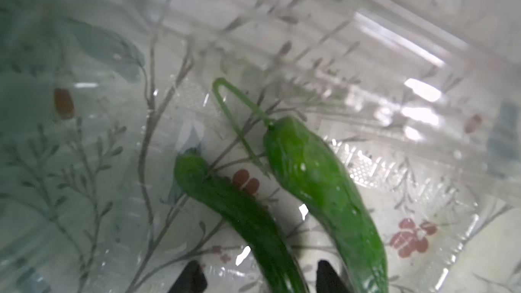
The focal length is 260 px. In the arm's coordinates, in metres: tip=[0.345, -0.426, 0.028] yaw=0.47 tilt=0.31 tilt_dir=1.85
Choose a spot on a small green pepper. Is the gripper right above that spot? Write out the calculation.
Small green pepper: pixel (209, 188)
Spot straight below the gripper: (255, 265)
Gap right in the picture: about -0.016 m
Gap up in the picture: about 0.030 m
Picture right, in the arm's axes = (cos(yaw), sin(yaw)) = (cos(0.47), sin(0.47)) = (0.892, 0.453)
Picture up, in the arm's axes = (-sin(yaw), cos(yaw)) = (-0.453, 0.892)
Move = gap right * picture right + gap up * picture up = -0.016 * (0.892, 0.453) + 0.030 * (-0.453, 0.892) = (-0.028, 0.020) m
Goal = tip + move = (0.345, -0.426) + (-0.028, 0.020) = (0.317, -0.406) m
Distance to move = sqrt((-0.028)^2 + 0.020^2) = 0.034 m
Lined up (within 0.02 m)? 0.034 >= 0.02, so no
